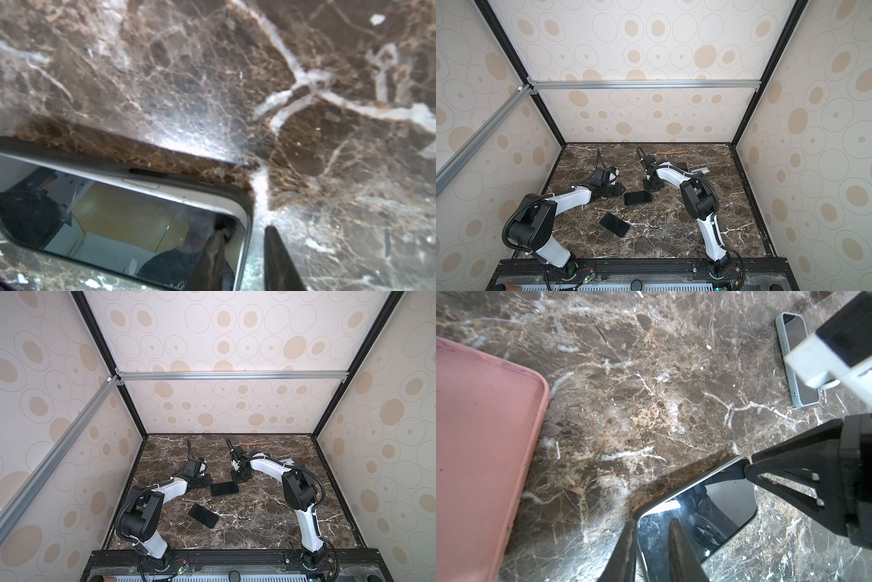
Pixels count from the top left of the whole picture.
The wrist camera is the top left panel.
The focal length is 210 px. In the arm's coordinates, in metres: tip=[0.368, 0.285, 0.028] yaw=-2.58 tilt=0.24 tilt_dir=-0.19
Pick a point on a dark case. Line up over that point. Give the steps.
Dark case: pixel (51, 157)
Spot straight below the gripper: (242, 237)
Offset right in the picture ≈ -0.091 m
Offset up in the picture ≈ 0.030 m
Picture right, in the arm's axes = (cos(yaw), sin(yaw)) = (cos(-2.58), sin(-2.58)) = (-0.846, -0.533)
Picture up, in the arm's axes = (-sin(yaw), cos(yaw)) = (0.533, -0.846)
Move = offset right · picture right + offset up · picture up = -0.091 · (-0.846, -0.533) + 0.030 · (0.533, -0.846) = (0.093, 0.023) m
Goal = tip + move = (0.368, 0.285) + (0.093, 0.023) = (0.461, 0.308) m
Length of the move = √(0.093² + 0.023²) = 0.096 m
Already lined up (within 0.02 m)? 0.096 ≥ 0.02, so no
